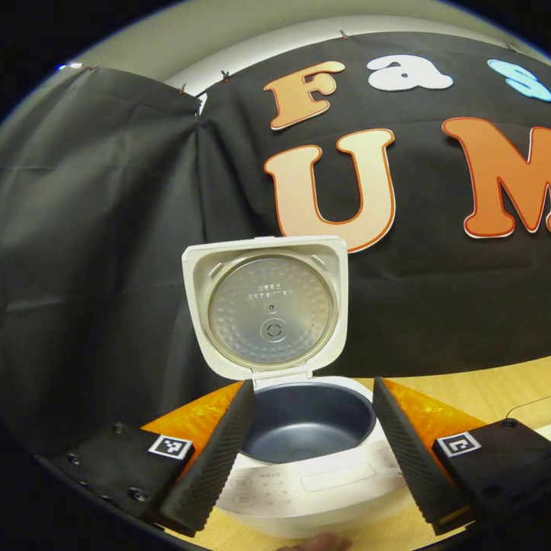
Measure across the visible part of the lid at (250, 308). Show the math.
True span ≈ 23.4 cm
Opposite edges: (189, 311), (347, 304)
Span in pixels = √((347 − 189)² + (311 − 304)²) = 158 px
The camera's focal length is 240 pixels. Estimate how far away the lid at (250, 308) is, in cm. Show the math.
Depth = focal length × true span / span in pixels = 240 × 23.4 / 158 = 35.5 cm
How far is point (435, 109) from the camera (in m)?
0.365
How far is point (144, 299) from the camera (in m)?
0.527
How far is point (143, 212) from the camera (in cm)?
55.1
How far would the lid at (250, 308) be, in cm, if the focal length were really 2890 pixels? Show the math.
Depth = focal length × true span / span in pixels = 2890 × 23.4 / 158 = 428.0 cm
